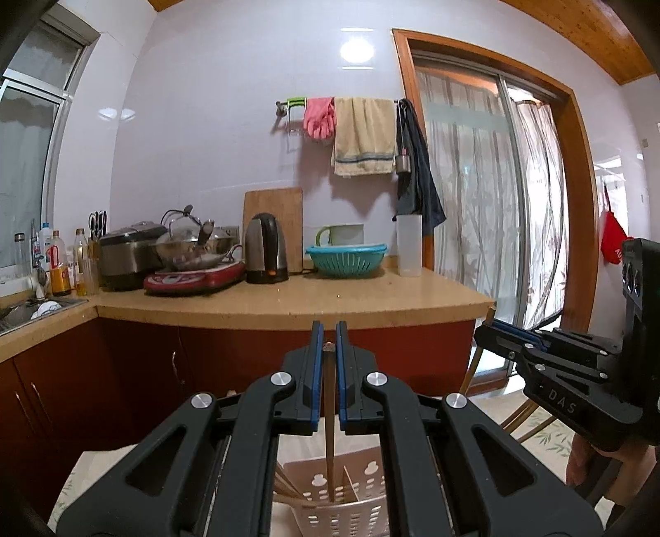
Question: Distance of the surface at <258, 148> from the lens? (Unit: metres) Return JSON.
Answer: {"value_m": 1.015}

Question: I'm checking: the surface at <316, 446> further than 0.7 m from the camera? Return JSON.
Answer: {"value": false}

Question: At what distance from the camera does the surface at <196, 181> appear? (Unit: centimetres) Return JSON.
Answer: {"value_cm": 103.4}

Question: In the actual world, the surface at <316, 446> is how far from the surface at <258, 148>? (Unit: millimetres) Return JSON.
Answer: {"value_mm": 1105}

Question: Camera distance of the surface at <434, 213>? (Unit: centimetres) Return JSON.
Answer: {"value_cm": 96.2}

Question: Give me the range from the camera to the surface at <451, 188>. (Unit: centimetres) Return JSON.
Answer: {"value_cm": 123.1}

